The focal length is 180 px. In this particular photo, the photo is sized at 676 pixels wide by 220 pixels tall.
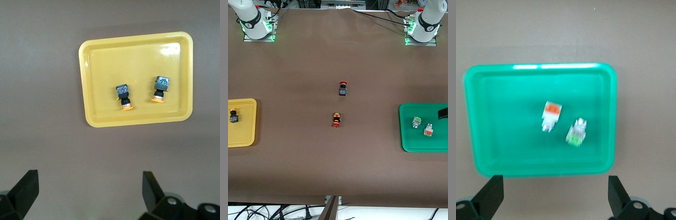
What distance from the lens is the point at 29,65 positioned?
21.71 inches

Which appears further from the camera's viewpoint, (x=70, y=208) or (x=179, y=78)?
(x=70, y=208)

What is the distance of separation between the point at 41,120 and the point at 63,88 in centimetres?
13.3

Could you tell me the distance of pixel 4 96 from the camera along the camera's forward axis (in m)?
0.57

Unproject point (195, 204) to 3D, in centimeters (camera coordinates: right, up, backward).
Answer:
(30.7, -33.7, -63.9)

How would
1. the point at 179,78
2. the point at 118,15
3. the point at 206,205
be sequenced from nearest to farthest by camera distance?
the point at 206,205
the point at 118,15
the point at 179,78

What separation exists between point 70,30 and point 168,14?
0.978 feet

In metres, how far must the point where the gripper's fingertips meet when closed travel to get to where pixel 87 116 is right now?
0.40

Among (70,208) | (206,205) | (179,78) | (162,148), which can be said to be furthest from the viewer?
(70,208)

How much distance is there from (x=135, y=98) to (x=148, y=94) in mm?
42

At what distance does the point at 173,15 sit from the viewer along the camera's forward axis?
52.9 cm

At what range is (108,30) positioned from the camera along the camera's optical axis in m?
0.54

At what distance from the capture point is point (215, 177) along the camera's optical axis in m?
0.62

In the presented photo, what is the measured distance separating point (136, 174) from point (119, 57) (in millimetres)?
398

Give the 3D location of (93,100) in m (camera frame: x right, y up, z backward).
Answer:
(-0.053, 0.032, -0.574)

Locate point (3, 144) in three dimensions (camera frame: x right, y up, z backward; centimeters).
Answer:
(-37.2, -11.9, -59.8)

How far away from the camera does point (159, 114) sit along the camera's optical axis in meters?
0.58

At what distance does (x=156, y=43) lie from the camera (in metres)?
0.54

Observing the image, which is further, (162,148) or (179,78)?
(162,148)

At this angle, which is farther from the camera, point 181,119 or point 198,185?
point 198,185

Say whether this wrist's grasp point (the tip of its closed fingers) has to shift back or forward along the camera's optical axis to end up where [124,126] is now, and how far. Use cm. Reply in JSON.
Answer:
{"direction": "forward", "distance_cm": 42.5}

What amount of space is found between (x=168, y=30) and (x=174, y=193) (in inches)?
21.46

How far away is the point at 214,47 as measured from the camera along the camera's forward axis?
546 millimetres

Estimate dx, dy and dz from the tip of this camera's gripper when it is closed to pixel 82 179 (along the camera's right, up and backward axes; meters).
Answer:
(-0.082, -0.187, -0.460)

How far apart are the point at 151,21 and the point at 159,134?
1.156ft

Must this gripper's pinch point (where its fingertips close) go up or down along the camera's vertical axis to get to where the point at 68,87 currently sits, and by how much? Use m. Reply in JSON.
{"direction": "up", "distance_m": 0.133}

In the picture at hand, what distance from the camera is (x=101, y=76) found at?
1.840 feet
